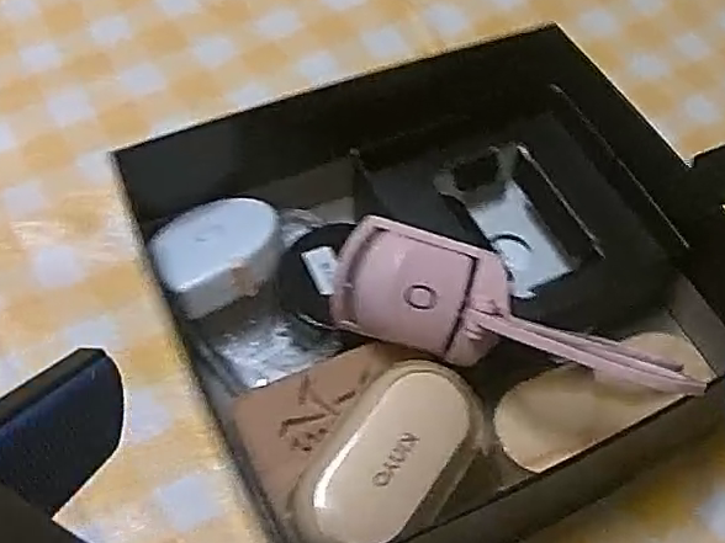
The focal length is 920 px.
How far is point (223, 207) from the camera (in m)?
0.350
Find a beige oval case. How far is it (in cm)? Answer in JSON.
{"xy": [386, 459], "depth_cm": 26.0}
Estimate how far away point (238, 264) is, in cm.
32.1
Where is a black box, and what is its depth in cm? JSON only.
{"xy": [343, 99], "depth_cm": 36.2}
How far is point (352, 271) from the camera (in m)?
0.305
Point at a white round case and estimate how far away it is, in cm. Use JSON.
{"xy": [220, 250], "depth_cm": 32.6}
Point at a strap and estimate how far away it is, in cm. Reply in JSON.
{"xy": [417, 293], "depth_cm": 30.0}
